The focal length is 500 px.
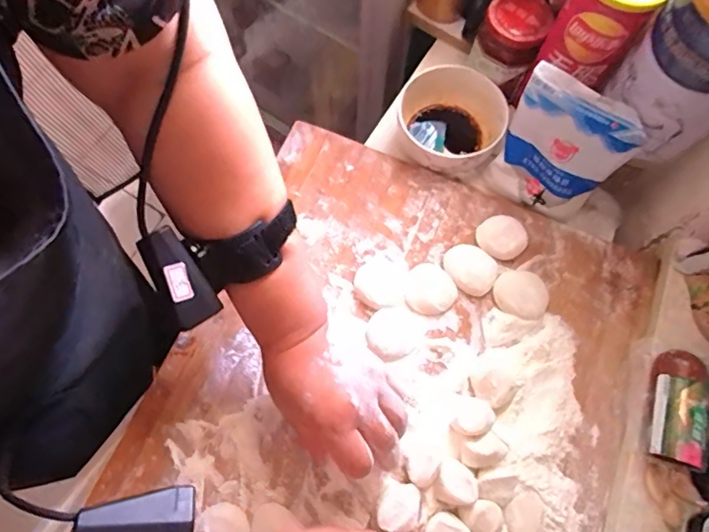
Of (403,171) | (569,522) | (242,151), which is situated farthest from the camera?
(403,171)

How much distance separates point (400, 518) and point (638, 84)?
39.7cm

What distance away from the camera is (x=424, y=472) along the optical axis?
41.8 cm

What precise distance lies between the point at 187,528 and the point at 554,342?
34.2cm

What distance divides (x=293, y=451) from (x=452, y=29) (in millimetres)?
506

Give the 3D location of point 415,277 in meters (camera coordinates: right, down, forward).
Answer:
(0.059, 0.011, 0.488)

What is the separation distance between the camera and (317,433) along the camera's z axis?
14.49 inches

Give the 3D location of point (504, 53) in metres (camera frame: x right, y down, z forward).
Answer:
(0.149, -0.210, 0.498)

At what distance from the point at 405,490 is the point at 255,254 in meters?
0.23

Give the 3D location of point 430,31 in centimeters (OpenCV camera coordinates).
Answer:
(9.4, -28.8, 62.0)

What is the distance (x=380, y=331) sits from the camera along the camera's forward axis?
1.559 ft

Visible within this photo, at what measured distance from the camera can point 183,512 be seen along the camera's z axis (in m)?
0.32

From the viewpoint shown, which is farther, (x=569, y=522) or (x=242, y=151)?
(x=569, y=522)

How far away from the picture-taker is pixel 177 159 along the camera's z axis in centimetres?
31.8

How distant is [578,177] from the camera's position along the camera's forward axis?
0.47 m

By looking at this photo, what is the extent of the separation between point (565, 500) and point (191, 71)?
0.44 metres

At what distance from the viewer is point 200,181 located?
324 mm

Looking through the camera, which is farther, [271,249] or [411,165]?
[411,165]

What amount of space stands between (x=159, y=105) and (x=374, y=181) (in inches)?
10.27

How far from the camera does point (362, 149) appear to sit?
1.760 ft

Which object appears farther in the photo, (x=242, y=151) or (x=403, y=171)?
(x=403, y=171)

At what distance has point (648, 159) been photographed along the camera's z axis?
1.477ft

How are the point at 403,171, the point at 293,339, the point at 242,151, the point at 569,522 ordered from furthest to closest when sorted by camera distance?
the point at 403,171, the point at 569,522, the point at 293,339, the point at 242,151
